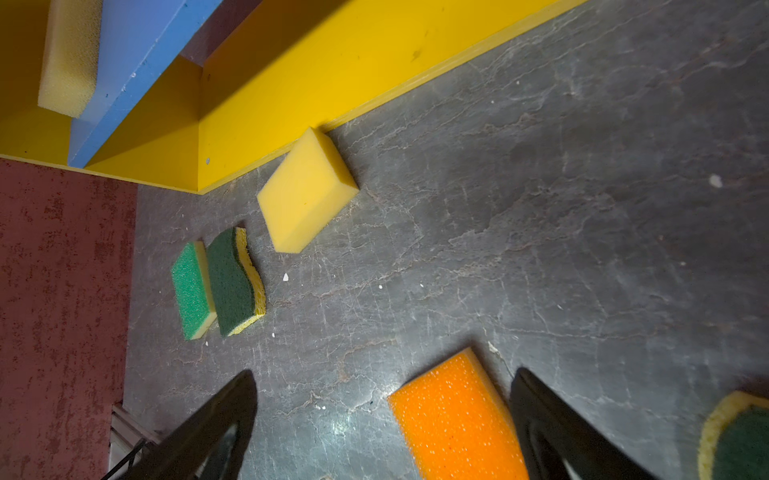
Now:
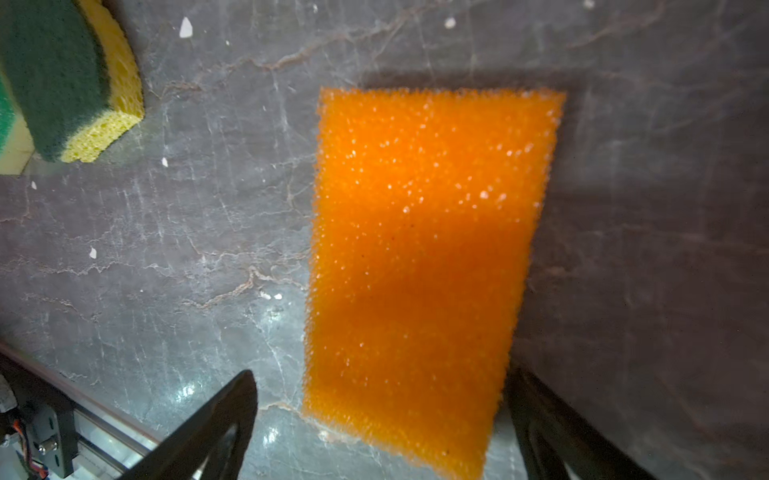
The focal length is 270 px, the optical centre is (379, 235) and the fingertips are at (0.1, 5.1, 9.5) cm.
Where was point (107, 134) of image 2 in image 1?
[249, 322]
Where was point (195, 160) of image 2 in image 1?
[287, 334]
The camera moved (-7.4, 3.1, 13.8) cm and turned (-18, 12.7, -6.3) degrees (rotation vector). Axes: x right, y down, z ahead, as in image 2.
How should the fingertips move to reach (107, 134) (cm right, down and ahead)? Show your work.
Same point in image 1: (249, 322)
Lens distortion: small, but non-square pixels can throw off triangulation
Depth: about 14.9 cm
Right of the camera: about -15.1 cm
Down from the camera: about -5.2 cm
Offset = (right, down, depth) - fingertips = (-15.1, -5.2, 14.9) - (0.1, 5.1, 9.5) = (-15.2, -10.3, 5.4) cm
Is that point where the fingertips would close? no
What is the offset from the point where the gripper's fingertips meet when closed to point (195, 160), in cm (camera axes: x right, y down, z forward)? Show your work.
Same point in image 1: (287, 334)
Lens distortion: small, but non-square pixels can throw off triangulation
Depth: about 13.9 cm
Right of the camera: about -9.5 cm
Down from the camera: about -3.6 cm
Offset = (right, down, depth) - fingertips = (-9.5, -3.6, 13.9) - (0.1, 5.1, 9.5) = (-9.6, -8.7, 4.4) cm
Is that point where the fingertips would close? no
